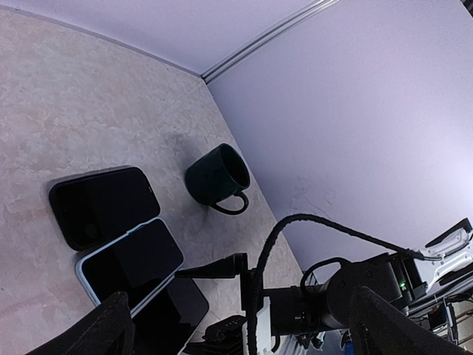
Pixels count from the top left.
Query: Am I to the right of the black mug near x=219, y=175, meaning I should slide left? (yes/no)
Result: yes
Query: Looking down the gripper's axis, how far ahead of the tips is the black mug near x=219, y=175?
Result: 0.318 metres
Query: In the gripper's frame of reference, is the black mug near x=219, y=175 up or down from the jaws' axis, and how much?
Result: down 0.095 metres
